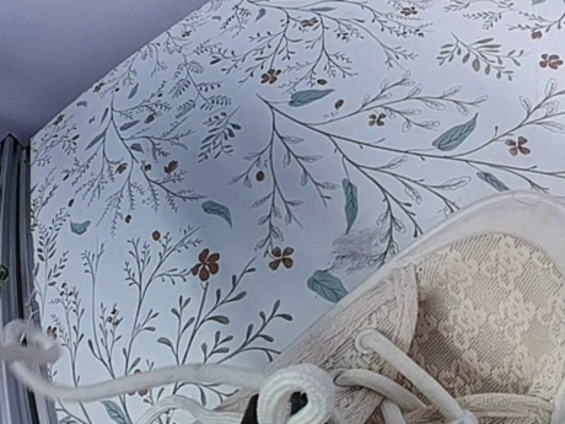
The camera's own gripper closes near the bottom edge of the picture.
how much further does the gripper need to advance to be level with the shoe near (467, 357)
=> 0.9 inches.
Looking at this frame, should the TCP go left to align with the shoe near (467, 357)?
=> No.
